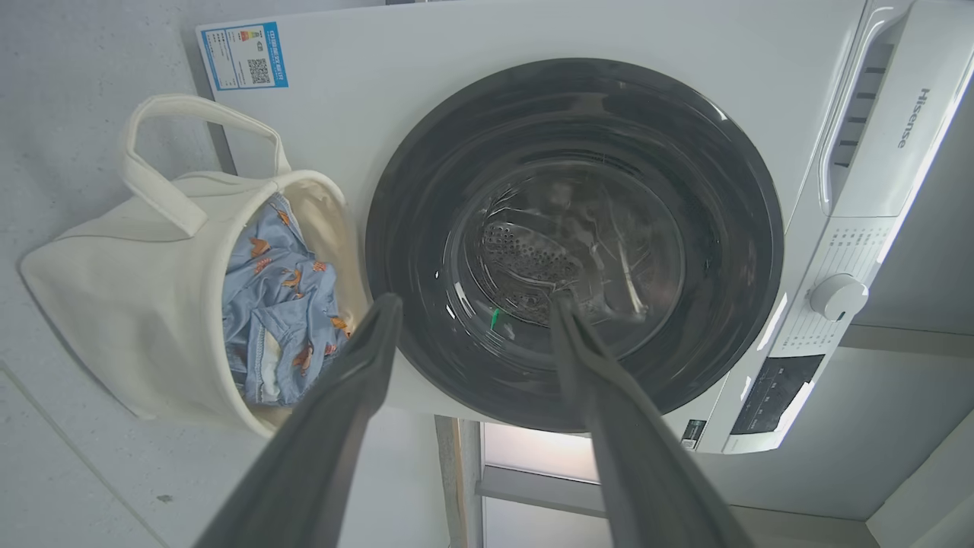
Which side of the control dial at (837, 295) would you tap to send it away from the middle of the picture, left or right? Left
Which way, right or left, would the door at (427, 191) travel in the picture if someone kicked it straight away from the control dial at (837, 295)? Left
